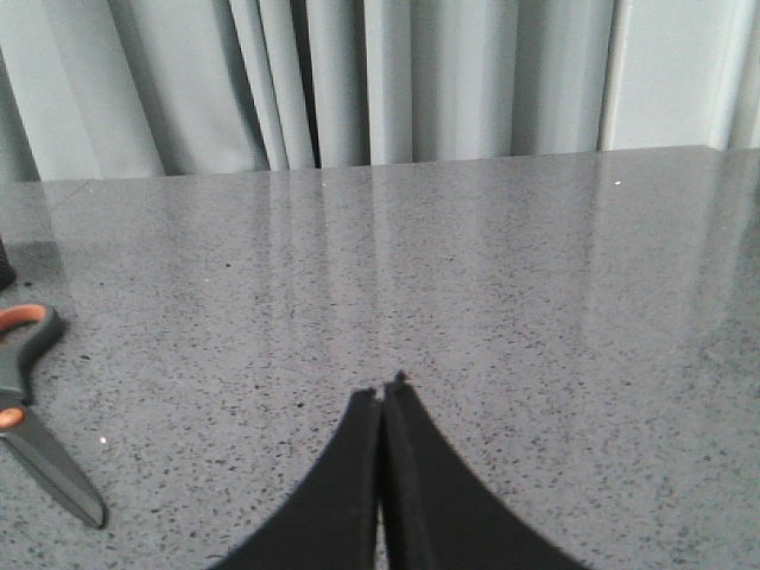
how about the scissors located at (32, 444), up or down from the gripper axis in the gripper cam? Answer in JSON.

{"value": "down"}

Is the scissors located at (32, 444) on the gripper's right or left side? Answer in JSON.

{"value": "left"}

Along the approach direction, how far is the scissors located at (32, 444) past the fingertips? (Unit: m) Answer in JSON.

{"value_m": 0.105}

